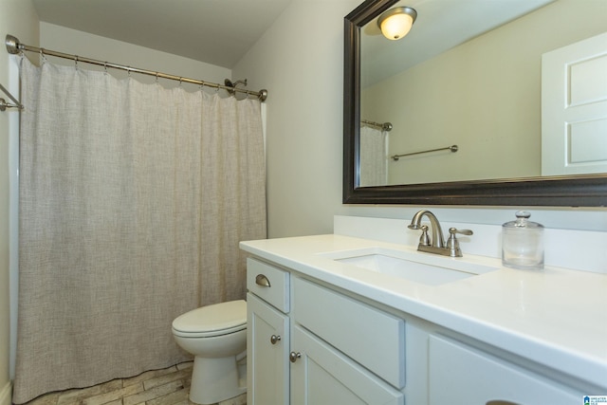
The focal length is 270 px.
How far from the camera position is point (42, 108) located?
1426 mm

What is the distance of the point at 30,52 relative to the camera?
1639 millimetres

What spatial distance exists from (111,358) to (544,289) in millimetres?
2033

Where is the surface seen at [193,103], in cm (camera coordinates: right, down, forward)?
(-75, -67, 184)

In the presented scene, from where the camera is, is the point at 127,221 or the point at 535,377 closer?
the point at 535,377

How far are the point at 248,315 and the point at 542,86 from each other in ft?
4.05

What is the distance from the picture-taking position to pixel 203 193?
1.85m

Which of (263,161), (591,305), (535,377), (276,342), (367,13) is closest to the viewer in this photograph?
(535,377)

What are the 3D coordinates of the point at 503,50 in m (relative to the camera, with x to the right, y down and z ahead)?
(0.62, -0.47, 0.84)

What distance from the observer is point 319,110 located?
155 cm

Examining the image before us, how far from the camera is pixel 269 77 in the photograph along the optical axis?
204cm

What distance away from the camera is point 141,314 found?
5.41 feet

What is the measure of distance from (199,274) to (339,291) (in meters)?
1.43

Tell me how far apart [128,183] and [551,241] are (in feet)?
6.40

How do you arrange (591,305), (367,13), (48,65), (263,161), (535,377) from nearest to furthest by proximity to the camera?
(535,377)
(591,305)
(367,13)
(48,65)
(263,161)

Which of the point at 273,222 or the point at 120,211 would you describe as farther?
the point at 273,222

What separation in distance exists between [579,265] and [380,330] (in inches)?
21.6

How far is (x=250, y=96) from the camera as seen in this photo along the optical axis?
224 cm

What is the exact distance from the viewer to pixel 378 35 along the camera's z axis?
1.22m

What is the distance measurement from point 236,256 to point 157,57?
187 centimetres

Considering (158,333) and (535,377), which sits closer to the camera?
(535,377)

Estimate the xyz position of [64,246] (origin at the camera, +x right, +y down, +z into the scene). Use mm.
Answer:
(-1306, 238, 1476)

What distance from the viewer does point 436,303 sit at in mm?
454
